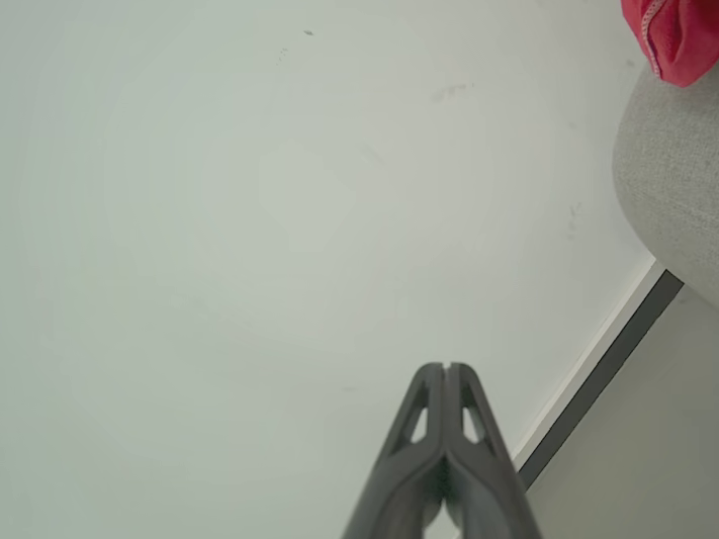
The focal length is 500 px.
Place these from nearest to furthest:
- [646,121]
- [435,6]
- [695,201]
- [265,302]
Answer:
[695,201], [646,121], [435,6], [265,302]

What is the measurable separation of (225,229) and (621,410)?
62.9cm

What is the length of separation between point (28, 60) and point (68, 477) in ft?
1.965

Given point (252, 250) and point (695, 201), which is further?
point (252, 250)

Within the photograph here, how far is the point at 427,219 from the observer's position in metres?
0.654

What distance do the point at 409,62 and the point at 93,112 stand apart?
1.183 feet

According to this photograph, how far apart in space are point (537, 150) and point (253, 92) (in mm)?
342

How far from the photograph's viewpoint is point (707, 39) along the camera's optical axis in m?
0.234

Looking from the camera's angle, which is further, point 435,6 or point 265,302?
point 265,302

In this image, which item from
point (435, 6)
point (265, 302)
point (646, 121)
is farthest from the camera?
point (265, 302)

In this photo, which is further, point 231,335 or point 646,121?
point 231,335

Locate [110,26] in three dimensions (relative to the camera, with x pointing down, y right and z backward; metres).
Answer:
(-0.254, -0.260, -0.607)

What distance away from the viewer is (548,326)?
69.9cm

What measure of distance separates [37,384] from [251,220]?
0.406 meters

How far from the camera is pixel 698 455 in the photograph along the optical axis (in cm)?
52.6

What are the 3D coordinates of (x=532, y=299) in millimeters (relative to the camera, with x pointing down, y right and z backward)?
(41, 247, -686)

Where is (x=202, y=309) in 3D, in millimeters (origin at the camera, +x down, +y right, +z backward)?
(58, -210, -710)

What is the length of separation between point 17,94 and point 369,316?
0.468 metres

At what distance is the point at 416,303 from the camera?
694mm

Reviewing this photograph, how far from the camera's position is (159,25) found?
1.982ft

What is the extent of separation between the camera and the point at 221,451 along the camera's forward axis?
788 millimetres

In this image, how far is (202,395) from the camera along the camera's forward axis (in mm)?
757

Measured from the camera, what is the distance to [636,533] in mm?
559
